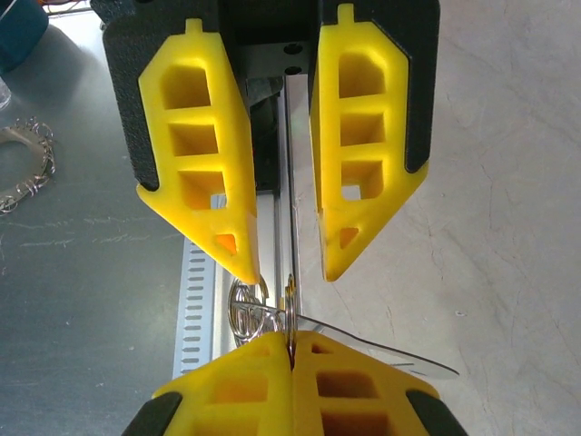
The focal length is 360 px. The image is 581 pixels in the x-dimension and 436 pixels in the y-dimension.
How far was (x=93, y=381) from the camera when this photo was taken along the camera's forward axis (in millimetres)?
377

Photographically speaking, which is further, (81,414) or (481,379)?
(81,414)

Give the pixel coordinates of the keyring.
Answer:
(290,313)

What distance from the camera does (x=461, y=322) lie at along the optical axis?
0.36m

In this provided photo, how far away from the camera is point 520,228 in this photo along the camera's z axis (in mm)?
392

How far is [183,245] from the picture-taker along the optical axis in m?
0.43

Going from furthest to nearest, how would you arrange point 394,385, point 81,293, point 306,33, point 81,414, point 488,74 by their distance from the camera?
point 488,74 → point 81,293 → point 81,414 → point 306,33 → point 394,385

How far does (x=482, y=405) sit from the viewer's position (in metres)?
0.33

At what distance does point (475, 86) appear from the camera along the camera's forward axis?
0.47 m

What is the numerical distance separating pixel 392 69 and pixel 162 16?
5.3 cm

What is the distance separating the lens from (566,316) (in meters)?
0.35

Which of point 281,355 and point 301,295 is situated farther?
point 301,295

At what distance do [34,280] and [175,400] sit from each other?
467 mm

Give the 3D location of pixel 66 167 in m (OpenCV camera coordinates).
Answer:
(-0.304, -0.072, 0.490)

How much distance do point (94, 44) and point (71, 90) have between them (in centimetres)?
9.9

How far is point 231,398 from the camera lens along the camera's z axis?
0.07m

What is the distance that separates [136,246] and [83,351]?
12.8cm

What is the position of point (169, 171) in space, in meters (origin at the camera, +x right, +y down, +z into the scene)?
(-0.028, -0.012, 0.086)
